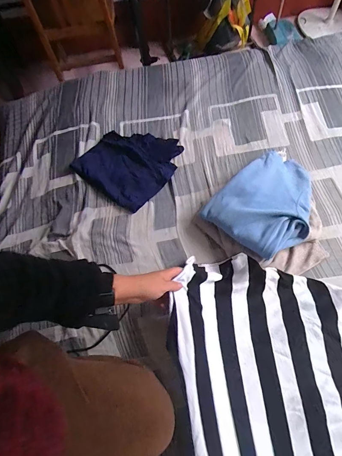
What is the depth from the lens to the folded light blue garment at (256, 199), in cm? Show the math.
Opposite edges: (230, 238), (304, 168)
Physical size across the line of sight ≈ 26.2 cm
Apparent size = √((304 − 230)² + (238 − 168)²) = 102 px
Focal length ≈ 280 px
Distance = focal length × physical size / apparent size = 280 × 26.2 / 102 = 71.9 cm
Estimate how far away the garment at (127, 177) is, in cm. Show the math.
Opposite edges: (174, 138), (119, 207)
Physical size across the line of sight ≈ 25.5 cm
Apparent size = √((174 − 119)² + (207 − 138)²) = 88 px
Distance = focal length × physical size / apparent size = 280 × 25.5 / 88 = 81.1 cm
